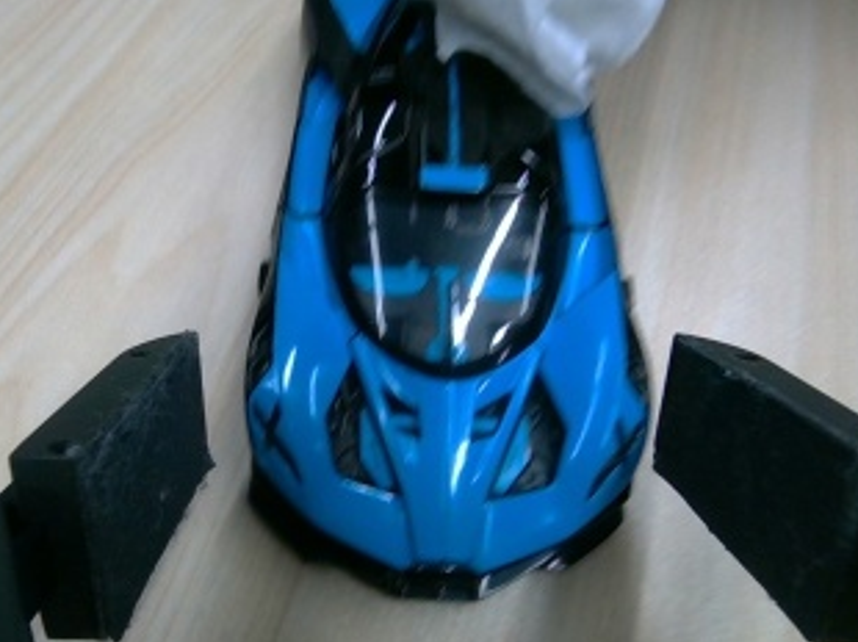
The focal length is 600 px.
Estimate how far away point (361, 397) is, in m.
0.101
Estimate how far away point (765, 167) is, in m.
0.151
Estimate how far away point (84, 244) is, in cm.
13.9
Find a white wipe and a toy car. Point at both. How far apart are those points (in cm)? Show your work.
White wipe: at (557, 37), depth ≈ 10.3 cm
Toy car: at (446, 394), depth ≈ 10.0 cm
Offset in the image plane ≈ 6.4 cm
Depth offset = 10.3 - 10.0 = 0.3 cm
Straight-line distance = √(offset in the image plane² + depth offset²) = √(6.4² + 0.3²) = 6.4 cm
